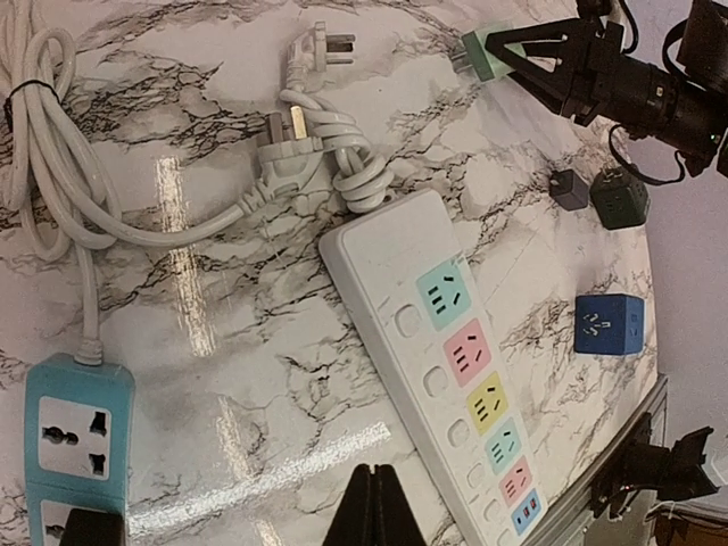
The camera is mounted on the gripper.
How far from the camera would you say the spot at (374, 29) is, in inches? around 9.9 inches
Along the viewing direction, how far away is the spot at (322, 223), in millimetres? around 220 millimetres
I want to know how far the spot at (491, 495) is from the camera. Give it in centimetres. around 24.1 centimetres
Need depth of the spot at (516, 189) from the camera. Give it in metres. around 0.319 metres
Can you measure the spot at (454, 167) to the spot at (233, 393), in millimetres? around 219 millimetres
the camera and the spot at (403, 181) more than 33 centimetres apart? no
